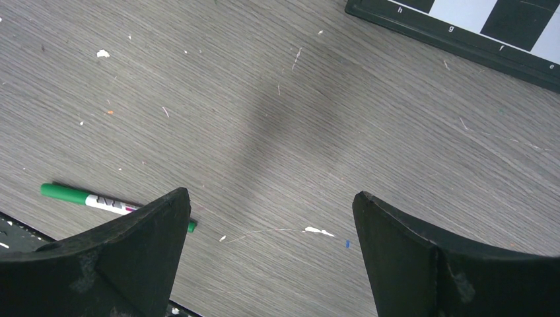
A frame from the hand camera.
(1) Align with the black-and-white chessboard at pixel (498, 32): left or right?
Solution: I'd say right.
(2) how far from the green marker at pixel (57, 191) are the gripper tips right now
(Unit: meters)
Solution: approx 0.222 m
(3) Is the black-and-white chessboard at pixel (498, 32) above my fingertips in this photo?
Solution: Yes.
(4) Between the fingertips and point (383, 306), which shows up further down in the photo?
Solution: In the photo, point (383, 306) appears further down.
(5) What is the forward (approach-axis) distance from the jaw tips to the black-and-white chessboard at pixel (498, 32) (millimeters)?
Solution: Around 98 mm forward.
